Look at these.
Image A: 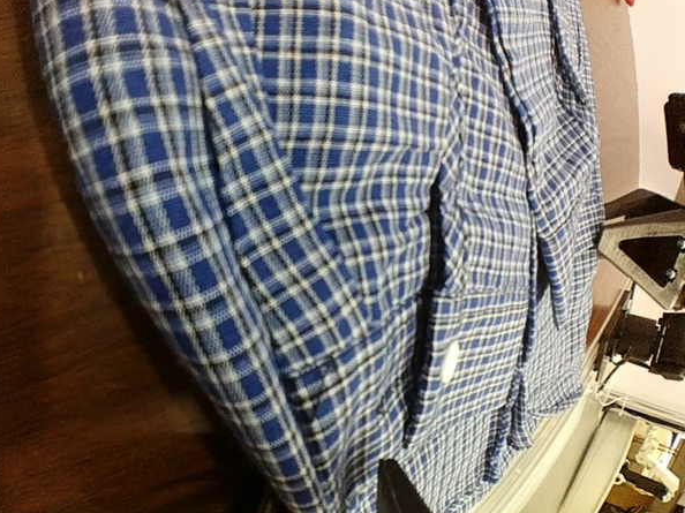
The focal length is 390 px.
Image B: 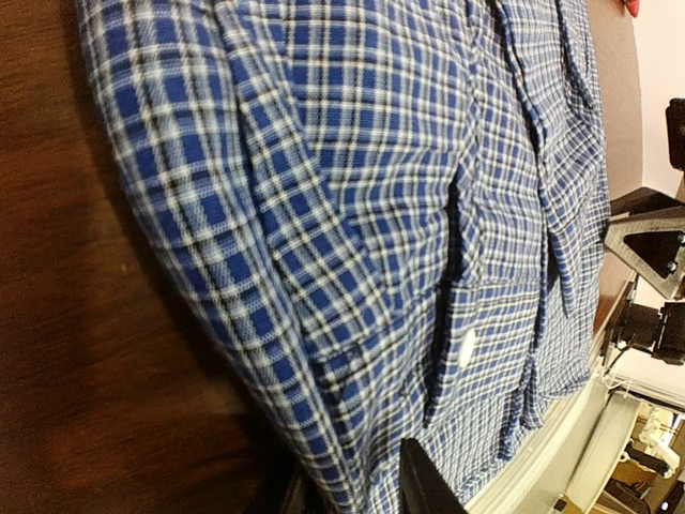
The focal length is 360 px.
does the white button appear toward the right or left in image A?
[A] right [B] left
A
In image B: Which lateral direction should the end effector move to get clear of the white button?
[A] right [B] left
B
